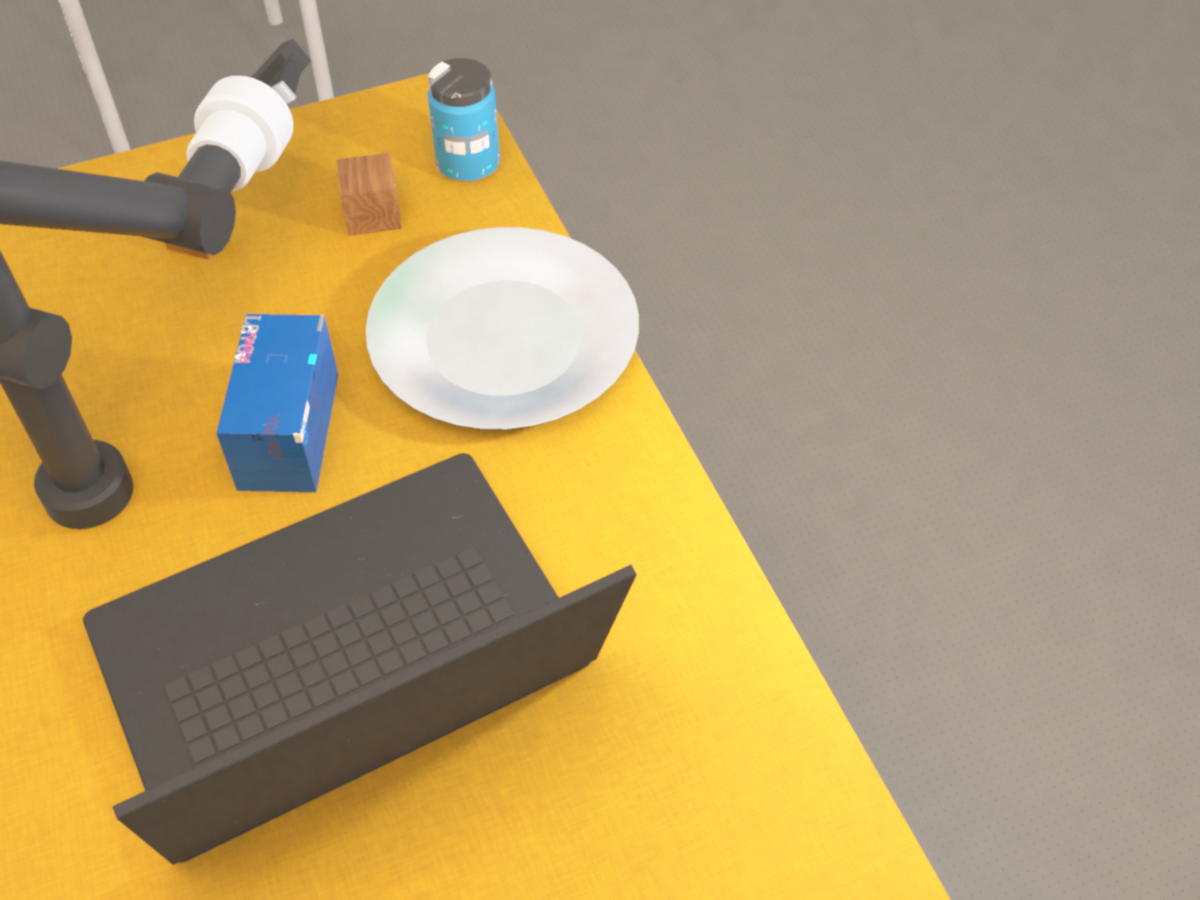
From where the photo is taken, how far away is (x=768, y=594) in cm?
112.7

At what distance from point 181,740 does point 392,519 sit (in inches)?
9.59

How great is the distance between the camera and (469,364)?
1.273 meters

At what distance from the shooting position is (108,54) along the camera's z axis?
2799 millimetres

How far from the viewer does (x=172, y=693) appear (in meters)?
1.060

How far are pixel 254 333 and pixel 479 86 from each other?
34.6 cm

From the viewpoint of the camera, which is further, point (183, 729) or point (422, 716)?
point (183, 729)

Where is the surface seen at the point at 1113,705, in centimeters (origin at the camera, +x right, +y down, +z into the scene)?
(70.7, 35.2, 191.2)

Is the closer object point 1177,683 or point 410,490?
point 410,490

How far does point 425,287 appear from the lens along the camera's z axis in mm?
1322

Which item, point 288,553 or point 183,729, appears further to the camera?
point 288,553

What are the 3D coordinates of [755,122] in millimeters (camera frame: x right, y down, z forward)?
(298, -628, 2664)

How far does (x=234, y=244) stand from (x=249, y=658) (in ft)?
1.570

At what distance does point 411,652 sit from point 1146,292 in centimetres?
175.2

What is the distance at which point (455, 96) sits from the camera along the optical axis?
1.340 metres

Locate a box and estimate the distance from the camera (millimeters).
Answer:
(279, 403), 1146 millimeters

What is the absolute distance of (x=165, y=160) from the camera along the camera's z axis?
1.451m

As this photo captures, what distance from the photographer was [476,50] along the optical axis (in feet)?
9.195

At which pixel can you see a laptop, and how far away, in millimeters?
[327,643], 1086 millimeters
